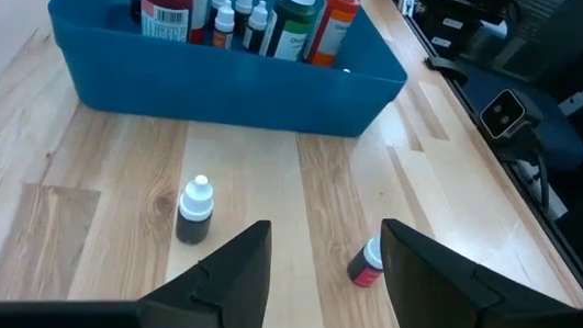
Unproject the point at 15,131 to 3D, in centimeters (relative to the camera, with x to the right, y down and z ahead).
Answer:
(-17.7, -2.1, 22.9)

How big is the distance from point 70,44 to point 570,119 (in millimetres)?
1785

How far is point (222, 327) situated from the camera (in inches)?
2.36

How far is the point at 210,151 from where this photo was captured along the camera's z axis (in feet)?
0.88

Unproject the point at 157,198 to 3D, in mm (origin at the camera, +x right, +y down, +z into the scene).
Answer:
(-85, 22, 226)

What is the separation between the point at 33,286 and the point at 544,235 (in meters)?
0.39

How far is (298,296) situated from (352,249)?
56 mm

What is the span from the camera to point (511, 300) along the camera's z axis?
5.8 cm

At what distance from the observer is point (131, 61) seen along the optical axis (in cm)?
23.3

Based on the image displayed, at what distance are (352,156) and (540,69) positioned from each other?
5.817 feet

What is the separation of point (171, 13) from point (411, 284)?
24.0 cm

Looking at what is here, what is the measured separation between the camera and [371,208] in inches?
10.91

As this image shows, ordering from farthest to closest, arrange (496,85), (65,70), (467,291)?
1. (496,85)
2. (65,70)
3. (467,291)

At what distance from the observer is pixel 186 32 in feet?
0.87

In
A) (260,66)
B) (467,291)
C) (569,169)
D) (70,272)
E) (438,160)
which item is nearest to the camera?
(467,291)

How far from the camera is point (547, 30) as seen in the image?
5.050ft

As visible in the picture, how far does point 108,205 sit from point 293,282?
0.12 m

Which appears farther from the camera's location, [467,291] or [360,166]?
[360,166]

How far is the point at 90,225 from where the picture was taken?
0.660 ft

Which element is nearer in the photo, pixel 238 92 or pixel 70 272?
pixel 70 272

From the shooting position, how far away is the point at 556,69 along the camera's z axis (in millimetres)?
1572

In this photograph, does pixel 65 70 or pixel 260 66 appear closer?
pixel 260 66

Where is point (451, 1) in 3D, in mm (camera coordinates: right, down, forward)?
(338, -342, 751)
